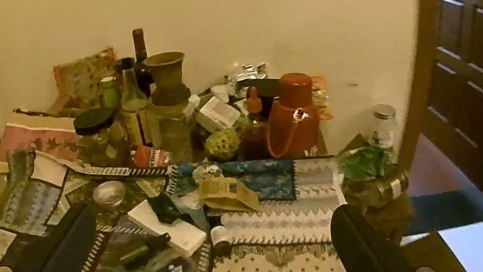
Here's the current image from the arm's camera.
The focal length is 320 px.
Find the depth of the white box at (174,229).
20.3 inches
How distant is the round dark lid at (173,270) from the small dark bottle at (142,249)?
2.4 inches
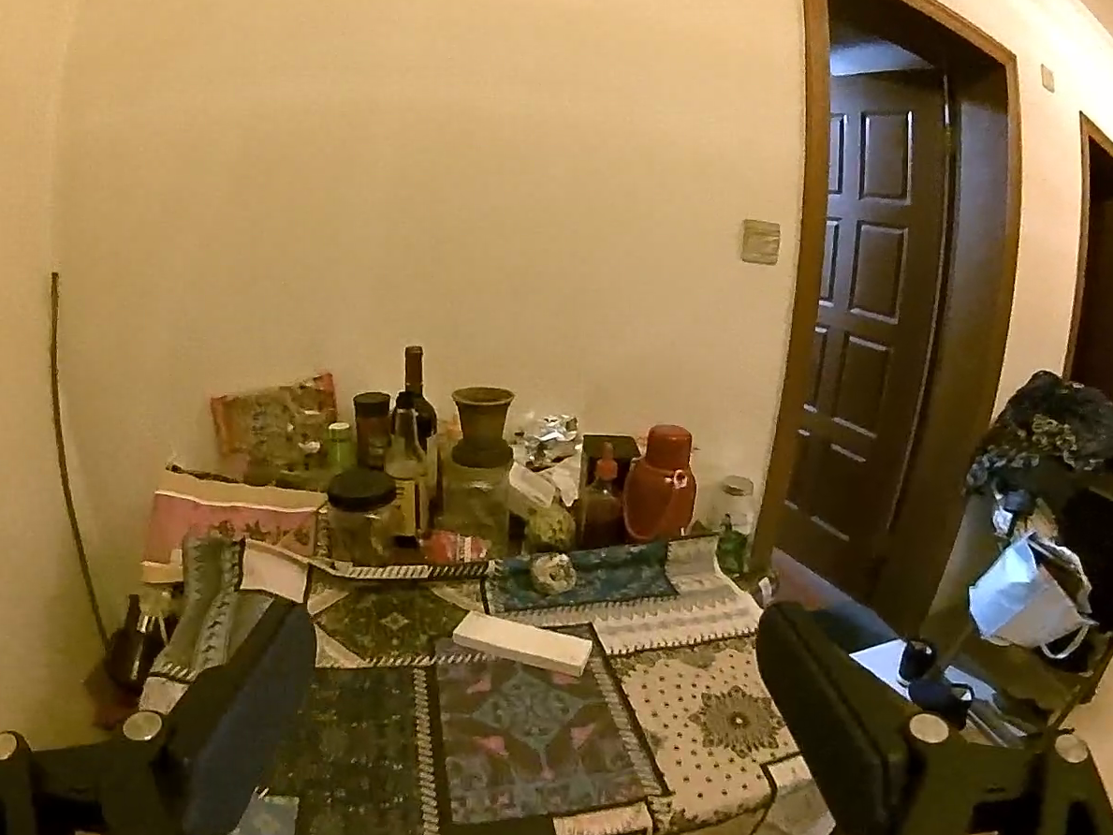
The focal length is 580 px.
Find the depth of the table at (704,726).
20.3 inches
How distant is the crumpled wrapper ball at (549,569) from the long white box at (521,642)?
5.2 inches
